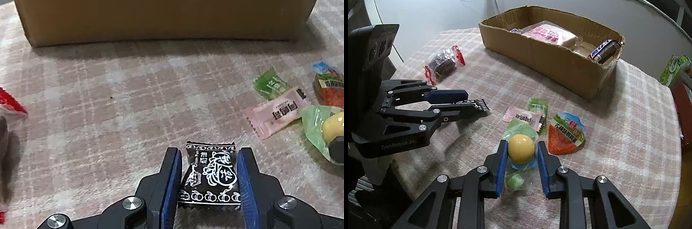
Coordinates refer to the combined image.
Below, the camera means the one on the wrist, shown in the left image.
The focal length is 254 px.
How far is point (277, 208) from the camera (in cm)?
7.6
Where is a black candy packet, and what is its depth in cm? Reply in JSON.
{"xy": [211, 179], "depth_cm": 11.7}
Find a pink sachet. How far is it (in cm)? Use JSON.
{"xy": [276, 115], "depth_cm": 17.0}
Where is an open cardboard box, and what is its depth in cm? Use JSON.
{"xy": [165, 10], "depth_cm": 17.8}
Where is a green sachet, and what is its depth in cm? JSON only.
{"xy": [270, 84], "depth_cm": 18.8}
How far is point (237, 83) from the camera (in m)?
0.189
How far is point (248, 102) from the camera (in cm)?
17.9
